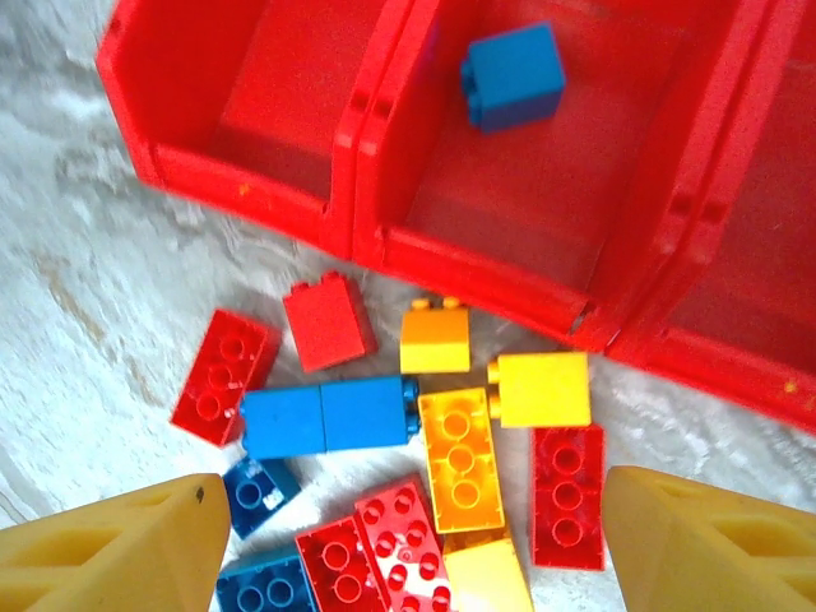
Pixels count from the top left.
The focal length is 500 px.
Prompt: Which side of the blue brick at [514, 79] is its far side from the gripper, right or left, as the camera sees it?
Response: right

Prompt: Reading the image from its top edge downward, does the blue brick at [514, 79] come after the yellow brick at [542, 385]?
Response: no

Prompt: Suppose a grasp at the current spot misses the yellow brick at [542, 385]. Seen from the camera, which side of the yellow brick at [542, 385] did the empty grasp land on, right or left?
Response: left

